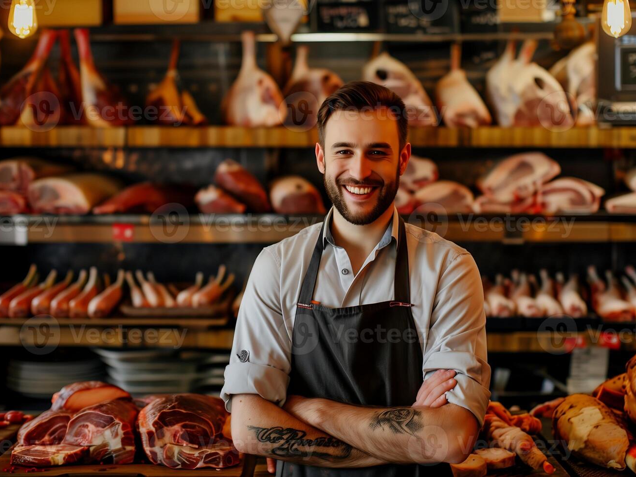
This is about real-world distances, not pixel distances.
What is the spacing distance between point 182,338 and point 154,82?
1495 mm

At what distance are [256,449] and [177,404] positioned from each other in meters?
0.44

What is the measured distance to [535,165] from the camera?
326 cm

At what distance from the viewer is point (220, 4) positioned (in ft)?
11.3

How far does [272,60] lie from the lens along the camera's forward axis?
11.7 feet

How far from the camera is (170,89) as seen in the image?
3381 mm

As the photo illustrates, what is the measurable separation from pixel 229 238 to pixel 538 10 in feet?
6.49

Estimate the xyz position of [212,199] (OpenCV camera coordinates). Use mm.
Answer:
(-524, -195, 3274)

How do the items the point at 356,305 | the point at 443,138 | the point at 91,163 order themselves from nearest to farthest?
the point at 356,305 < the point at 443,138 < the point at 91,163

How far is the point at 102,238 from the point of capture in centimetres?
326

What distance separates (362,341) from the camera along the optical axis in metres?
1.74

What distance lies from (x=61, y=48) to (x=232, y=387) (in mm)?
2522

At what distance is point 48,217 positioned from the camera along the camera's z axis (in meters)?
3.24

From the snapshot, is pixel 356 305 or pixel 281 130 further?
pixel 281 130

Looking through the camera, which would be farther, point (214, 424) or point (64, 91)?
point (64, 91)

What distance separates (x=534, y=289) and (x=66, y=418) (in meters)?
2.35

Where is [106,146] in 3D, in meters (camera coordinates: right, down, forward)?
(-1.14, -0.50, 3.56)

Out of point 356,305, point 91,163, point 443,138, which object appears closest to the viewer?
point 356,305

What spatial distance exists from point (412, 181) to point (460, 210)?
0.28m

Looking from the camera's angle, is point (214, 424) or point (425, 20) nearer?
point (214, 424)

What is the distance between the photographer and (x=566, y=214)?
10.3ft

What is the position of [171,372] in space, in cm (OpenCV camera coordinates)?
(-75, 69, 337)

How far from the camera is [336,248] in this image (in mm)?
1871
